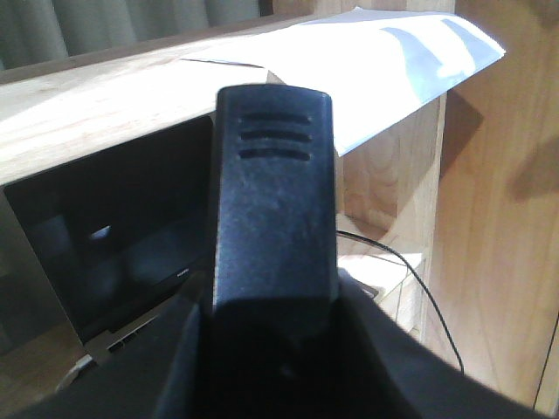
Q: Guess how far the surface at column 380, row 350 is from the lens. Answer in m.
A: approx. 0.07 m
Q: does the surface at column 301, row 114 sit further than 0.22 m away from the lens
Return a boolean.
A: false
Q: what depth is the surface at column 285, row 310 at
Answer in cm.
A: approx. 9 cm
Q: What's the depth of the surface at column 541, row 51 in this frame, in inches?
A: approx. 23 in
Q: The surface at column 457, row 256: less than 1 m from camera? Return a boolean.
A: true
